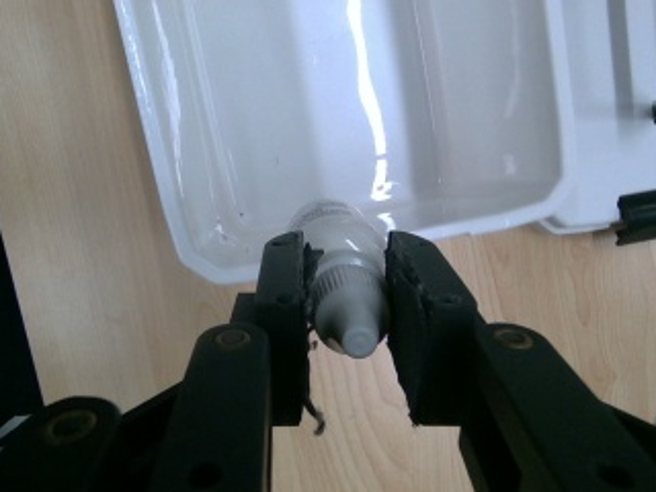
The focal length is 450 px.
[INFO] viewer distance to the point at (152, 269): 30.4 centimetres
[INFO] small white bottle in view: yes
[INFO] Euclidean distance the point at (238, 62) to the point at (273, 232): 11.5 centimetres
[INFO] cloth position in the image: not in the image
